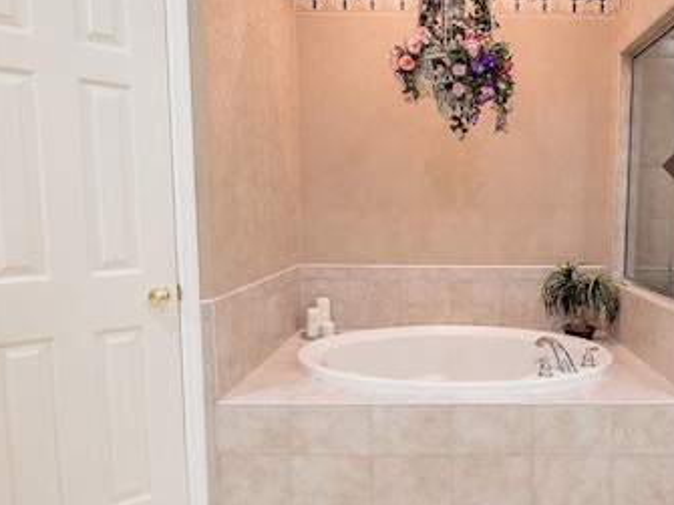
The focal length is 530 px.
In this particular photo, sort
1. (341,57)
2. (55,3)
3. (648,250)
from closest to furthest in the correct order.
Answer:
(55,3), (648,250), (341,57)

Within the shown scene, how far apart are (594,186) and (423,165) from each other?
1.00m

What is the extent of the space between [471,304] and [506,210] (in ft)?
1.93

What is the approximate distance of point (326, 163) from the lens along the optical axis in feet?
10.3

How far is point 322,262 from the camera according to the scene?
3.21 metres

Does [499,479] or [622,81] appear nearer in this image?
[499,479]

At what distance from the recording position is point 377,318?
3141mm

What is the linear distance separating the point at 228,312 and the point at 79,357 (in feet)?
1.70

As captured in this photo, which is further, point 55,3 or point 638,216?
point 638,216

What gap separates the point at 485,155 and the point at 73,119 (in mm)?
2007

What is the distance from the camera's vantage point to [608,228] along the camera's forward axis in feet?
9.20

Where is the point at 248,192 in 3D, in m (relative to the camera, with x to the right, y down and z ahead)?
(-0.35, -0.26, 2.42)

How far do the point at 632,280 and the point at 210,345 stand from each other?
2124 millimetres

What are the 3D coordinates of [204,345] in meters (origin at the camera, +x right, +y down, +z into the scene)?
(-0.46, 0.34, 2.05)

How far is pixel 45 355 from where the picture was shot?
1.83m

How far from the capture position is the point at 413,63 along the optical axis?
2.36 metres

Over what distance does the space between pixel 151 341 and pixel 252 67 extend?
4.06 ft

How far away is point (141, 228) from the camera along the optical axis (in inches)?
76.6

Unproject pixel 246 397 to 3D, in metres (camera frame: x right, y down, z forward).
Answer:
(-0.33, 0.56, 2.15)

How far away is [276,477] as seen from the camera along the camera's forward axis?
209 centimetres

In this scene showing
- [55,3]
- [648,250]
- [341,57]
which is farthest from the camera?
[341,57]

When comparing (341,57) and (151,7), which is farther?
(341,57)

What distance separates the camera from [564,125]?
2.86 m
